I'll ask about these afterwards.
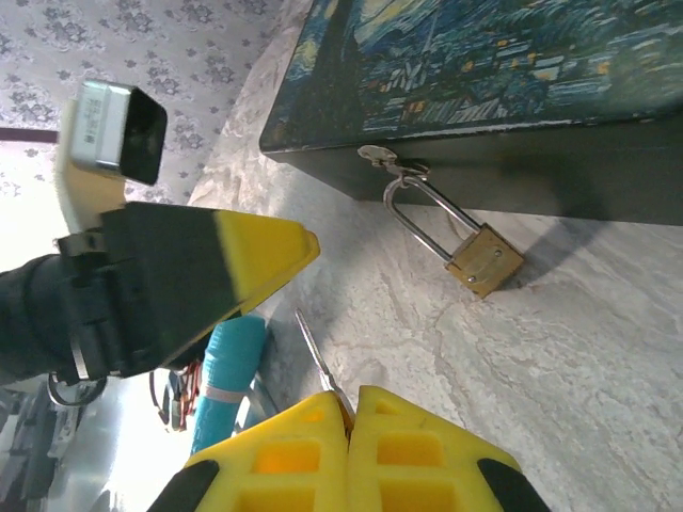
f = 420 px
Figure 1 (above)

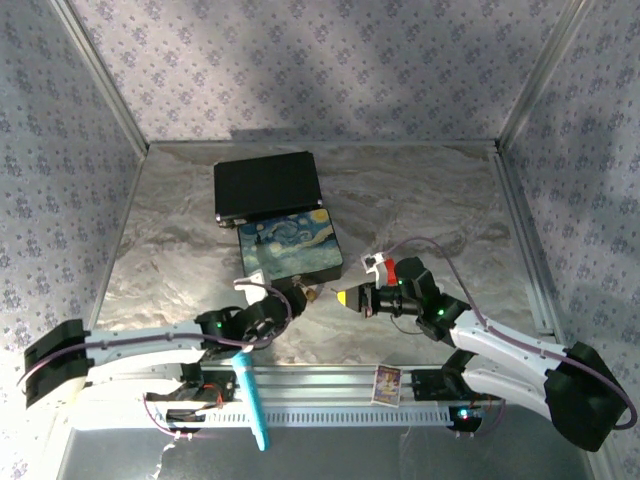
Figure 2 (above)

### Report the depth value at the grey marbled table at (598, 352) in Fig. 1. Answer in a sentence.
It's 16.8 centimeters away.

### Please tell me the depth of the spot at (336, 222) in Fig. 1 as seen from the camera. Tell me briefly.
About 33.6 centimeters from the camera.

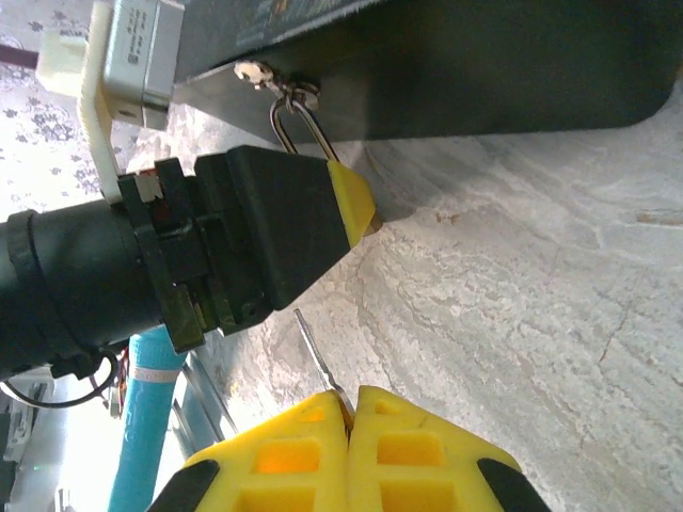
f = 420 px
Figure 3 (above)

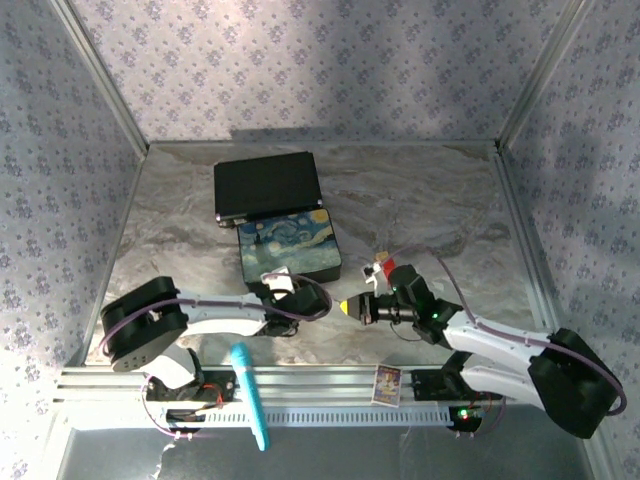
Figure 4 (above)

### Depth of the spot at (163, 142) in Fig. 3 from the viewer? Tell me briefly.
50.3 centimeters, roughly.

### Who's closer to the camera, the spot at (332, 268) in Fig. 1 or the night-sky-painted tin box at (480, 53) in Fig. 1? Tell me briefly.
Closer: the night-sky-painted tin box at (480, 53) in Fig. 1

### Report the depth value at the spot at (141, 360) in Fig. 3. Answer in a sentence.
It's roughly 30.0 centimeters from the lens.

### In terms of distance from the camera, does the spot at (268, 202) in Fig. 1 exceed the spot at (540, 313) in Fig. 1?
yes

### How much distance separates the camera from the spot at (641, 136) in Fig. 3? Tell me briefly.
Somewhere near 12.9 centimeters.

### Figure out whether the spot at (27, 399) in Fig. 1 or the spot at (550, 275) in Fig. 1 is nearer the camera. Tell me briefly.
Should be the spot at (550, 275) in Fig. 1.

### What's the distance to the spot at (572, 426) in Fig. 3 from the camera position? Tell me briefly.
Approximately 12.7 centimeters.

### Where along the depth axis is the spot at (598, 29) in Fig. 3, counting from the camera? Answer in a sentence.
The depth is 9.5 centimeters.

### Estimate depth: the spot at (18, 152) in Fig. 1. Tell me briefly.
55.7 centimeters from the camera.

